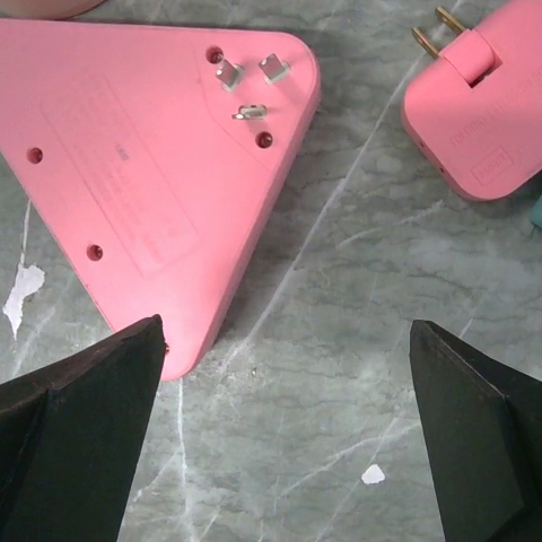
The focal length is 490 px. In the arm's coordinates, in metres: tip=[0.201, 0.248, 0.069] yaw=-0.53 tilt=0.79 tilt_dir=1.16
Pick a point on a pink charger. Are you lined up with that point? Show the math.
Pink charger: at (505, 102)
Going straight down, the gripper lands at: (311, 300)
Gap right in the image ≈ 0.074 m
Gap up in the image ≈ 0.077 m
Image right, in the arm's axes = (cos(yaw), sin(yaw)) = (cos(-0.53), sin(-0.53)) = (0.863, -0.506)
Image up, in the arm's axes = (-sin(yaw), cos(yaw)) = (0.506, 0.863)
Move = gap right × image right + gap up × image up = 0.074 × (0.863, -0.506) + 0.077 × (0.506, 0.863) = (0.103, 0.029) m
New position = tip + move = (0.201, 0.248) + (0.103, 0.029) = (0.304, 0.277) m
Distance to move = √(0.103² + 0.029²) = 0.107 m
Lined up (within 0.02 m)? 0.107 ≥ 0.02, so no
